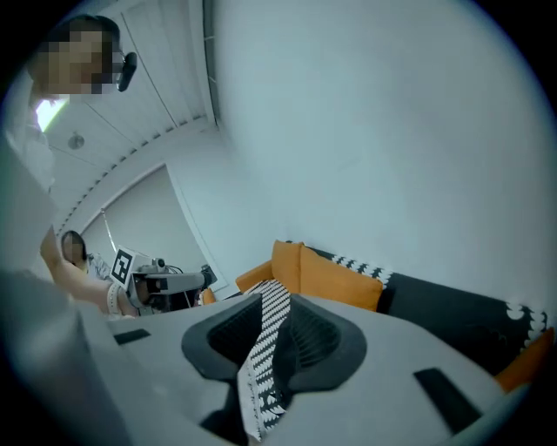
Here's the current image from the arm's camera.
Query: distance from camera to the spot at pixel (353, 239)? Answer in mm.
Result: 467 mm.
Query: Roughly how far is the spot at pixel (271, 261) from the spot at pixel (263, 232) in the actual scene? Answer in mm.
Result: 534 mm.
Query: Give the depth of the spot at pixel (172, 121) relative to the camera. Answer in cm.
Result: 122.7 cm.
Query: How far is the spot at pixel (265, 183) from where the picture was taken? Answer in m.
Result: 1.091 m.
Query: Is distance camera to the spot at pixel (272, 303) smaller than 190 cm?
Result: Yes.
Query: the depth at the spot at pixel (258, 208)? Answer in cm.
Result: 169.2 cm.
